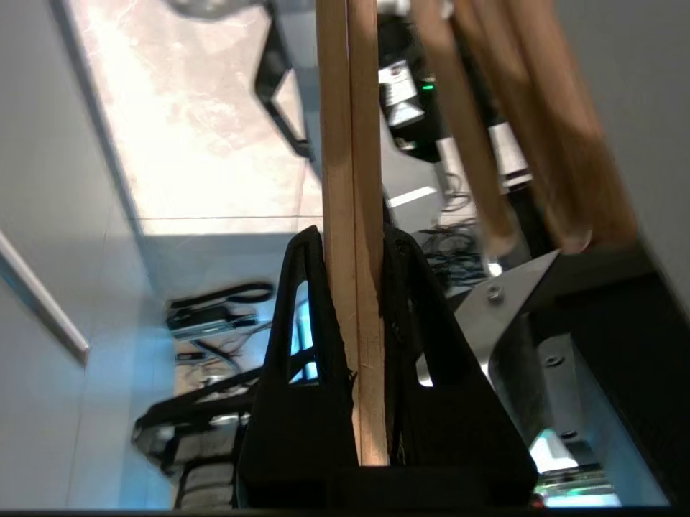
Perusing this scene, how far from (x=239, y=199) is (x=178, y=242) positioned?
23.2cm

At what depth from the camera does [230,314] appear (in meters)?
1.52

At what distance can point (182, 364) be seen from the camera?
5.942 feet

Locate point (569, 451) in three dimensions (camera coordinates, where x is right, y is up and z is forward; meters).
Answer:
(0.162, -0.140, 0.345)

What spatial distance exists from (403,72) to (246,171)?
1.624 feet

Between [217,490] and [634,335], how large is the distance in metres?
0.27

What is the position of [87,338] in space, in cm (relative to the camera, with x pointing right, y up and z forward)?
(-38.0, -11.8, 65.4)

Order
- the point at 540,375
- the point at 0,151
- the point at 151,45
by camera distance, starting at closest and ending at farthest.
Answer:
the point at 540,375 < the point at 0,151 < the point at 151,45

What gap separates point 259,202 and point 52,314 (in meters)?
0.63

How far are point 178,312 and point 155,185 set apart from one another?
0.62 meters

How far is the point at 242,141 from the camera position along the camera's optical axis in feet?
3.08

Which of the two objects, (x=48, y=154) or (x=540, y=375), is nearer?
(x=540, y=375)

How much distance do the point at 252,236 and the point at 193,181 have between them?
0.26 meters

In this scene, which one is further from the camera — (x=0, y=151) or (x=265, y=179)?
(x=265, y=179)

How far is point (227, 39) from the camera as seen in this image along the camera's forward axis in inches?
29.69

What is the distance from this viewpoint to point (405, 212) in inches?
31.24

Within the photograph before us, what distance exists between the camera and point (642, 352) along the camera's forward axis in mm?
245

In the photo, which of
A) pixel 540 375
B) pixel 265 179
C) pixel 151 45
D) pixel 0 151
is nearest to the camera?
pixel 540 375

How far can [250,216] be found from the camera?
1.15 m

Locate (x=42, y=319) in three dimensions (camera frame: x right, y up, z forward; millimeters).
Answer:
(-346, -70, 503)

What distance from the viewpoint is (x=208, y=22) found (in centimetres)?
72.7

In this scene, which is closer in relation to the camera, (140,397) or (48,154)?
(48,154)

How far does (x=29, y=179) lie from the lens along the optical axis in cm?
49.5
